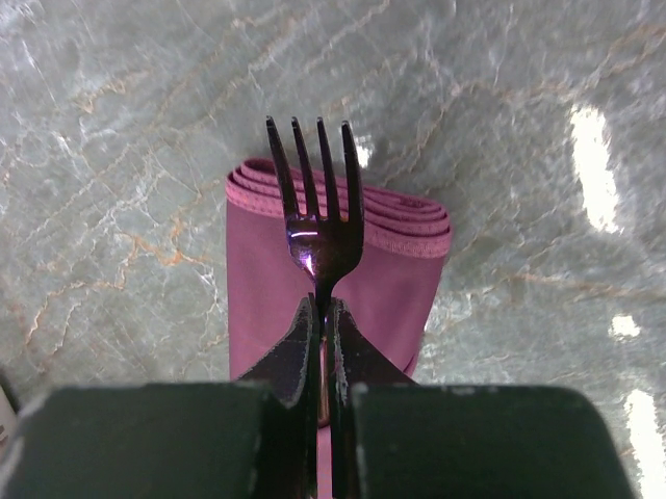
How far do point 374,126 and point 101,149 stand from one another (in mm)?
138

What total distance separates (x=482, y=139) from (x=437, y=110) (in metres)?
0.019

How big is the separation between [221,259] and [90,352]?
0.467 feet

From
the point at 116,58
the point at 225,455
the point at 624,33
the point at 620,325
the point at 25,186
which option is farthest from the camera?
the point at 25,186

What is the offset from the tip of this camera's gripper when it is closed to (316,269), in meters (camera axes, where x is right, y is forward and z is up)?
(-0.003, -0.014, 0.014)

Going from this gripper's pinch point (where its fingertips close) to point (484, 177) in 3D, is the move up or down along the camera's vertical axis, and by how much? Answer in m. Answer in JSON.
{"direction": "up", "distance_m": 0.047}

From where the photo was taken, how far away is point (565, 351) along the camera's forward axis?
0.159 metres

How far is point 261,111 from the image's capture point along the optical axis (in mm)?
164

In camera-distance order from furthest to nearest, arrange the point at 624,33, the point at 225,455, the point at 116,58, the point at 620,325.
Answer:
the point at 116,58 > the point at 620,325 > the point at 624,33 > the point at 225,455

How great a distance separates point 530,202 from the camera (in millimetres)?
143

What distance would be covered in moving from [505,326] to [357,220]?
79mm

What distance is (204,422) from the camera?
0.105ft

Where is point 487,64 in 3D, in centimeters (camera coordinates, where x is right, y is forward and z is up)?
(5.1, 13.2, 6.1)

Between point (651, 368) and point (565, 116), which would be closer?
point (565, 116)

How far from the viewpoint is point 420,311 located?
0.167 metres

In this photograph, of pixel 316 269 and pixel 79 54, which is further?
pixel 79 54

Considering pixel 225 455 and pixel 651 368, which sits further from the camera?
pixel 651 368

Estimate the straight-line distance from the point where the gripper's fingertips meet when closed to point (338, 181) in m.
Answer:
0.049

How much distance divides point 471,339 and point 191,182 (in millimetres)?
143

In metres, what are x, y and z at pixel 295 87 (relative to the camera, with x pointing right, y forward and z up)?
(-0.014, 0.156, 0.062)

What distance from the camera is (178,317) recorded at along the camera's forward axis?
226mm

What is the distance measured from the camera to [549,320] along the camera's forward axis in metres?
0.156

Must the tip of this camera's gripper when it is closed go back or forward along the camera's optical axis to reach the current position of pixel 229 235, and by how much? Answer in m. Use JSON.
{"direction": "forward", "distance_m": 0.034}

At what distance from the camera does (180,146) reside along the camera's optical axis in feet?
0.602

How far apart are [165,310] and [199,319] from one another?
2.2cm

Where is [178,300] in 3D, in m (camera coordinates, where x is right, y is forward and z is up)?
(-0.083, 0.221, -0.028)

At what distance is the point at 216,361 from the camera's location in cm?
22.9
